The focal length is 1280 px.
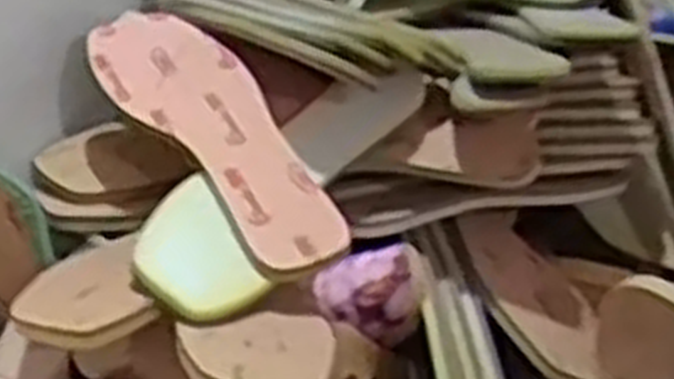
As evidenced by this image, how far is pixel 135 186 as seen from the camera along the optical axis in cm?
82.0

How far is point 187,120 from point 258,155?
55 mm

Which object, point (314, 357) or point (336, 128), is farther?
point (336, 128)

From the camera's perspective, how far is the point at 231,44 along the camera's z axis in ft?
2.709

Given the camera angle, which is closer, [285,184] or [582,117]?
[285,184]

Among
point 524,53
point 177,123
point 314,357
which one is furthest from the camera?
point 524,53

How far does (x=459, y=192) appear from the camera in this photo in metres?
0.833

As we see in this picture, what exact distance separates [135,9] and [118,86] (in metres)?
0.126

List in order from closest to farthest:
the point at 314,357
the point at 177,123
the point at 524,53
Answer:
the point at 314,357
the point at 177,123
the point at 524,53

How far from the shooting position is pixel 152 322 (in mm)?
700

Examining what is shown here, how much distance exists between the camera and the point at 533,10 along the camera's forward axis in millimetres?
900

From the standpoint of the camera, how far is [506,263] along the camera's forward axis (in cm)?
84.6

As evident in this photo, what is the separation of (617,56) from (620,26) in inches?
1.31

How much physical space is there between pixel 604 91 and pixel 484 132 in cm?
13.3

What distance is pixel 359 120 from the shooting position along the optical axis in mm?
823

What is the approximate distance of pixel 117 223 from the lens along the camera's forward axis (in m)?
0.798

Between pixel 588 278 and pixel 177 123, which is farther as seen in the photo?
pixel 588 278

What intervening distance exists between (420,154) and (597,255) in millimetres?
182

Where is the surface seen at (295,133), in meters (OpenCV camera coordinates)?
(-0.027, -0.037, 0.841)

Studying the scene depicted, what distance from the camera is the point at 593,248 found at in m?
0.917

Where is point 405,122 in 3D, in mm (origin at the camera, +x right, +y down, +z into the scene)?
(44, -44, 830)

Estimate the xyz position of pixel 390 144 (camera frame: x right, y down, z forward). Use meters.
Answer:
(0.033, -0.029, 0.817)

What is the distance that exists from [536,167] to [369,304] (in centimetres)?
15.9
